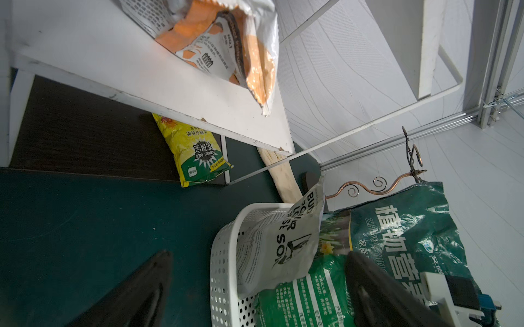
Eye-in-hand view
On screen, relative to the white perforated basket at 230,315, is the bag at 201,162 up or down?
up

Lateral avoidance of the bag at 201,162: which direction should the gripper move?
right

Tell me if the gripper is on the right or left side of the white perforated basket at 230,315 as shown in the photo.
right

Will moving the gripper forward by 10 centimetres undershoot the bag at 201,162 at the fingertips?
Yes

